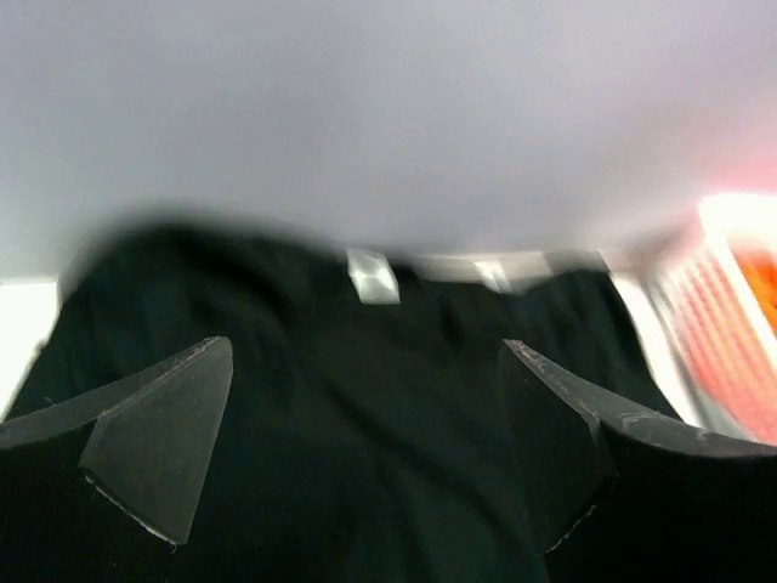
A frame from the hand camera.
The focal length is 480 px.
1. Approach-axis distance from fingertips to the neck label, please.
6.1 inches
